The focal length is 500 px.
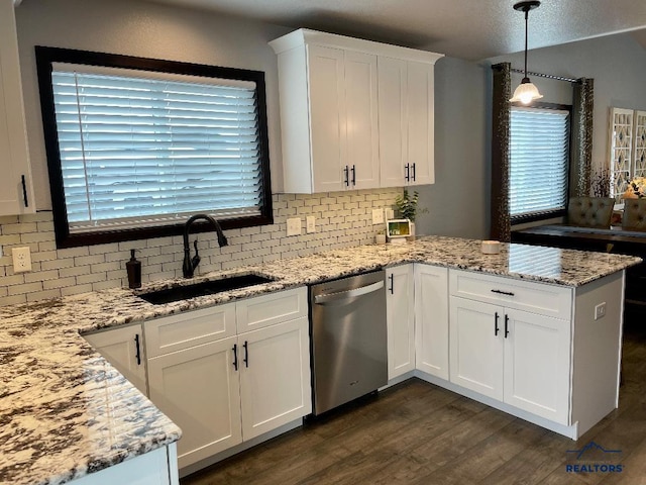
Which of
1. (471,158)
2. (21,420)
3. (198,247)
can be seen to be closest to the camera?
(21,420)

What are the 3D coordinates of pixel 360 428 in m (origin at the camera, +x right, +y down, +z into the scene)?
(0.22, 1.10, 2.93)

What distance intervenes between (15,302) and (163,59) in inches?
60.0

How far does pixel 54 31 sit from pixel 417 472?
2.86 meters

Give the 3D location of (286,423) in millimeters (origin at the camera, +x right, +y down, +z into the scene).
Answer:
(-212, 1043, 2865)

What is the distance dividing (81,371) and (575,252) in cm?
296

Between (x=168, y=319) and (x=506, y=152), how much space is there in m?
3.59

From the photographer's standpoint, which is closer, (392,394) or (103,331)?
(103,331)

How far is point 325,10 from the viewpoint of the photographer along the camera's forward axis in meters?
3.01

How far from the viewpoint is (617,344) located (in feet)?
9.70

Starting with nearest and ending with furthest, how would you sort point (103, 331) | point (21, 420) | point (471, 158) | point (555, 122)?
point (21, 420) < point (103, 331) < point (471, 158) < point (555, 122)

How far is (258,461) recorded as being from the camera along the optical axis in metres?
2.65

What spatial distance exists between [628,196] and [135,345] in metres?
6.14

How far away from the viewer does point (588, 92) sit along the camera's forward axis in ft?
19.1

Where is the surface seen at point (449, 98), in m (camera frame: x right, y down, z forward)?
(1.12, -1.27, 4.39)

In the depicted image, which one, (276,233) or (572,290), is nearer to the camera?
(572,290)

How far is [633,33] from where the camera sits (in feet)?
21.9

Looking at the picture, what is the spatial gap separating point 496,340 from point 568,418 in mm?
553

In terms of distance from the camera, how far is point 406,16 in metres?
3.18

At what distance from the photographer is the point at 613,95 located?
21.5 feet

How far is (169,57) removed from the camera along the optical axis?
287 centimetres

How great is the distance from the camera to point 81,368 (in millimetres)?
1630

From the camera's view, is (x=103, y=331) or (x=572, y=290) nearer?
(x=103, y=331)
